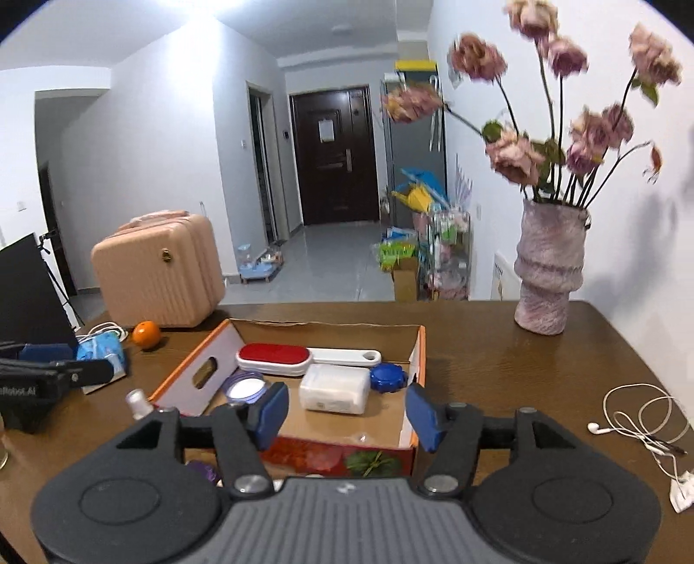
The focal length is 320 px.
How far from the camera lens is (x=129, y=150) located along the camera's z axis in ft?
7.76

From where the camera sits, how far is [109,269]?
0.58 meters

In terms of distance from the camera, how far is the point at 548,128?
2.364 ft

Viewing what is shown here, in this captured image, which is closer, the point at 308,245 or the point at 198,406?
the point at 198,406

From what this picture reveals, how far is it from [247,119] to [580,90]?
129.21 inches

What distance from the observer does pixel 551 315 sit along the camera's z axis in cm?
49.0

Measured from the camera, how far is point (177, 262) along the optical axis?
561 mm

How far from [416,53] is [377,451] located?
376.8 cm

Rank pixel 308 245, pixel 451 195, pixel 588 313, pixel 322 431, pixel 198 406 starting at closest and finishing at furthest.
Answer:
pixel 322 431, pixel 198 406, pixel 588 313, pixel 451 195, pixel 308 245

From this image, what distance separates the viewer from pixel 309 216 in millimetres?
4732

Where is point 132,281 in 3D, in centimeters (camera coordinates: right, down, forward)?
(-47.0, -6.7, 58.8)

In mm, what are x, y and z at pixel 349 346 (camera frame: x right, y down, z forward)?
(2, 51, 490)

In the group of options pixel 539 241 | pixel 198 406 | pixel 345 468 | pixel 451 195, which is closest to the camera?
pixel 345 468

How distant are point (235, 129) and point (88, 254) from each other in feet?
7.79

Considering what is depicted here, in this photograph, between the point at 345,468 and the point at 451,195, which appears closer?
the point at 345,468

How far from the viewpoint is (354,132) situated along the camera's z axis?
13.410ft

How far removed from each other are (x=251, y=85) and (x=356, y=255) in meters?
2.31

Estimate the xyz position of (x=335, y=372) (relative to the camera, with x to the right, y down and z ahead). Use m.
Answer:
(-0.018, 0.078, 0.416)

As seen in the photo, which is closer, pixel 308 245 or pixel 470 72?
pixel 470 72

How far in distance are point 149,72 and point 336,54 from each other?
2506mm

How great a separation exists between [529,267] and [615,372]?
0.24 metres

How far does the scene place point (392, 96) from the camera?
1.121 ft

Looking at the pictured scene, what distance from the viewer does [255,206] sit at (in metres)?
3.25
